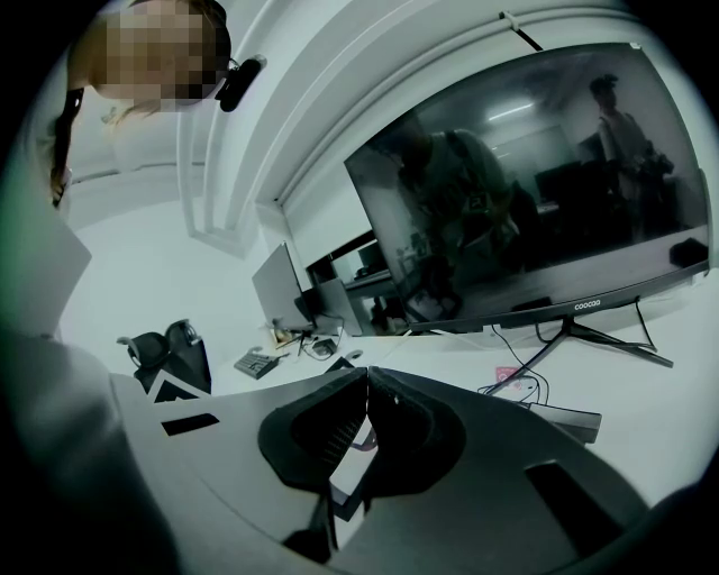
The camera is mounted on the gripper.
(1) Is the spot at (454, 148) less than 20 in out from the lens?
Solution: yes
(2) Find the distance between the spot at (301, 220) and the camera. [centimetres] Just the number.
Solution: 108.3
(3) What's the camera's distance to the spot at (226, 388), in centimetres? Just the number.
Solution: 55.6
